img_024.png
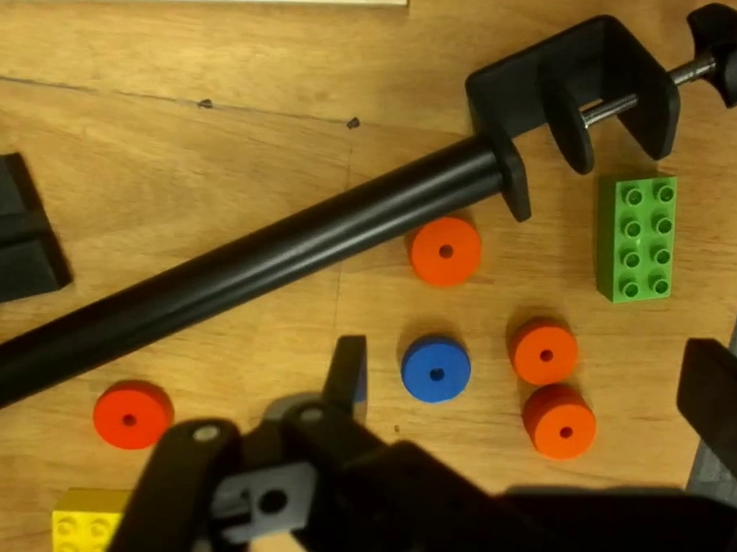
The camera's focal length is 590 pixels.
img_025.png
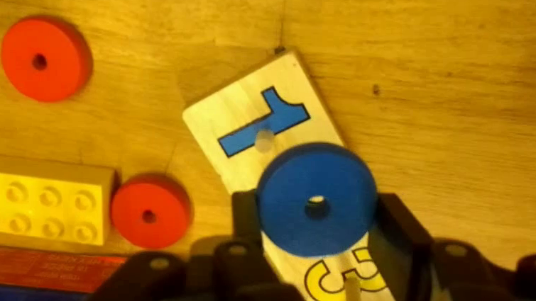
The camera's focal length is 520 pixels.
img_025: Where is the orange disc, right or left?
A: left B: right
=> A
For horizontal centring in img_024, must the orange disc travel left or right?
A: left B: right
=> A
